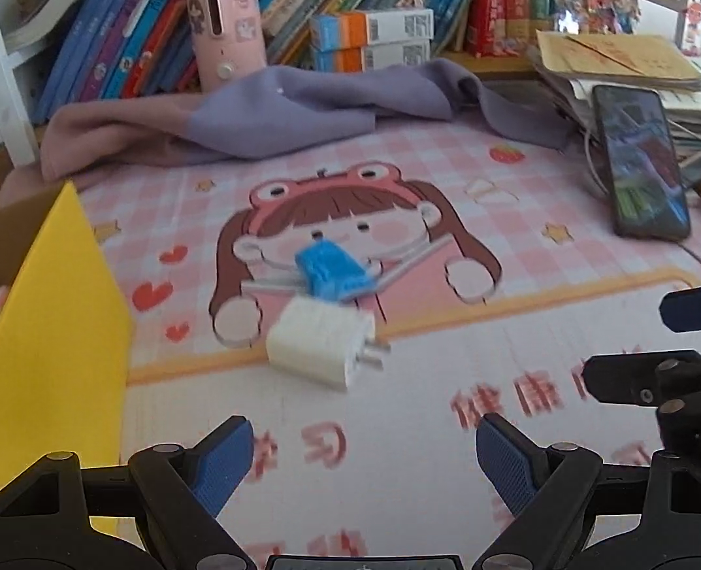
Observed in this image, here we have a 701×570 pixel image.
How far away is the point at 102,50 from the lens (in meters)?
0.546

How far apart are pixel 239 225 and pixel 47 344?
233 mm

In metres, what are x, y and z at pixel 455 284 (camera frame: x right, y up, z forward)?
(0.073, 0.001, 0.334)

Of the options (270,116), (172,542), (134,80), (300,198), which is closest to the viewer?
(172,542)

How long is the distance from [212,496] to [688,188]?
19.56 inches

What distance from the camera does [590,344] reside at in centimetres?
28.2

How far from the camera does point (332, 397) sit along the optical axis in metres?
0.271

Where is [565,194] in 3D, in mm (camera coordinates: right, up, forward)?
(197, 85, 414)

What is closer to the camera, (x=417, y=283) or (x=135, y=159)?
(x=417, y=283)

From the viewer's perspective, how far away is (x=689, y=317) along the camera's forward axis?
6.94 inches

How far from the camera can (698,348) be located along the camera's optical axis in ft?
0.883

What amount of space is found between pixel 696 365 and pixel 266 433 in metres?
0.211

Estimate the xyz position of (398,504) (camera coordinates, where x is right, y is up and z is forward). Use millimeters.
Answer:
(23, -106, 219)

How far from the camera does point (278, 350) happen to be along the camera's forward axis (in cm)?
27.7

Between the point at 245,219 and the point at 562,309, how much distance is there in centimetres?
26.7

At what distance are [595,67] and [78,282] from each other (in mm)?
503

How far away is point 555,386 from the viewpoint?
0.860 feet

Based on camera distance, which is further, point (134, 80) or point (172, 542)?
point (134, 80)

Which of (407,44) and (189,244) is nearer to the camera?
(189,244)

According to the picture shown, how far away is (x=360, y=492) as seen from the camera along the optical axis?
226 mm

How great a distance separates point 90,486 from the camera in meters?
0.082

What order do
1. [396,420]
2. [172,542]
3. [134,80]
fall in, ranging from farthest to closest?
[134,80] → [396,420] → [172,542]

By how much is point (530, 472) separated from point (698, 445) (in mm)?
51
